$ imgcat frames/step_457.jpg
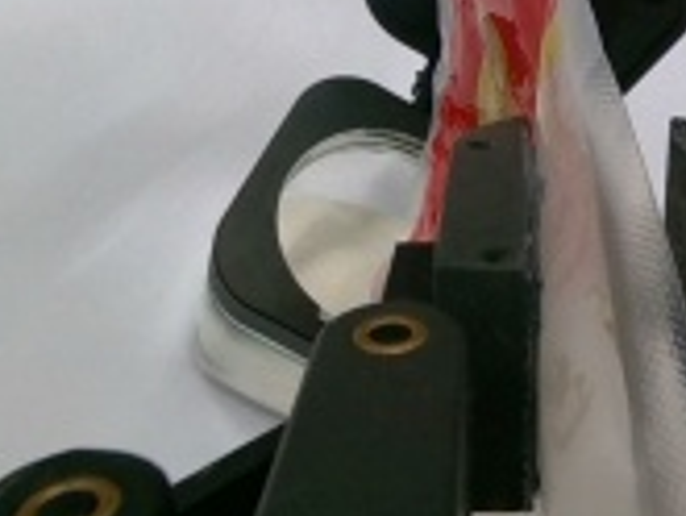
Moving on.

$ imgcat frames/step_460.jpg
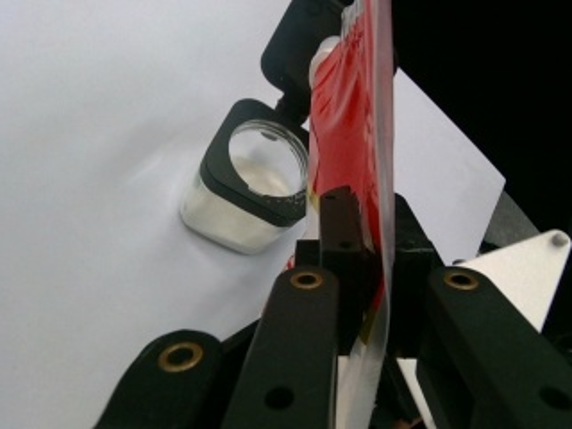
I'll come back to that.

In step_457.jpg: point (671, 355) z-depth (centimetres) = 7.9
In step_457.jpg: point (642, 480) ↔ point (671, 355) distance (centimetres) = 1.2
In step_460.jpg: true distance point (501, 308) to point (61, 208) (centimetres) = 27.3
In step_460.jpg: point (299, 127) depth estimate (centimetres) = 26.9
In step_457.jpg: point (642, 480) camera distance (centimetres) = 7.4
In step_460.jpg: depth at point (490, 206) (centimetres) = 45.9
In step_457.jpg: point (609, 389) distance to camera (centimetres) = 8.0
